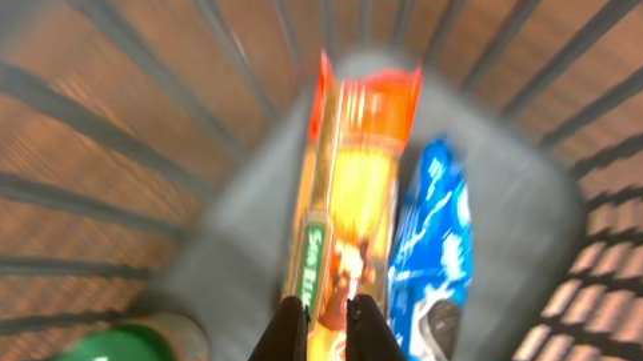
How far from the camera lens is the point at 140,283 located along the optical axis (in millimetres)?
305

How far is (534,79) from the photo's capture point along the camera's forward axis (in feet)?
0.892

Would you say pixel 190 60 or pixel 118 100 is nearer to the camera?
pixel 118 100

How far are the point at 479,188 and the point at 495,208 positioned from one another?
0.019 metres

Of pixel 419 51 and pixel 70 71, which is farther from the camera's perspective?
pixel 419 51

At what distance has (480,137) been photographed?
1.119 feet

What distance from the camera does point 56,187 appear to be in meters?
0.181

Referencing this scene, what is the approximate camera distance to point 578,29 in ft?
0.724

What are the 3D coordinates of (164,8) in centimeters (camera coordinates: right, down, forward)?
(-6.1, -6.7, 16.7)

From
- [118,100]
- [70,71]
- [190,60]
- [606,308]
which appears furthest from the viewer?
[606,308]

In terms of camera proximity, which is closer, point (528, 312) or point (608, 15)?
point (608, 15)

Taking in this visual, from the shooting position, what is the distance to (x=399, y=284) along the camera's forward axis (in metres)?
0.289

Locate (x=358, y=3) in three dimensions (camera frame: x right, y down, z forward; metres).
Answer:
(0.024, -0.118, 0.283)

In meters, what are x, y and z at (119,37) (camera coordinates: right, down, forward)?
(-0.075, -0.053, 0.159)

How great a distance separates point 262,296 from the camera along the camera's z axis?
323mm

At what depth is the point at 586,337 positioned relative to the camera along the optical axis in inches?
9.85

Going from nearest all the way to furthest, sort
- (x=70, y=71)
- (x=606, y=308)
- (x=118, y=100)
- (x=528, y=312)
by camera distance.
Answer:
(x=70, y=71), (x=118, y=100), (x=606, y=308), (x=528, y=312)

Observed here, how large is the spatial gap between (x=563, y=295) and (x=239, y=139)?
0.797ft

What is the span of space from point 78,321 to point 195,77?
0.172 meters

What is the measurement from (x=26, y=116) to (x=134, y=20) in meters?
0.051

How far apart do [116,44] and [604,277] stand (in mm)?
297

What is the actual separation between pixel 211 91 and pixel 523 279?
256mm

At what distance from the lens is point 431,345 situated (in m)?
0.278
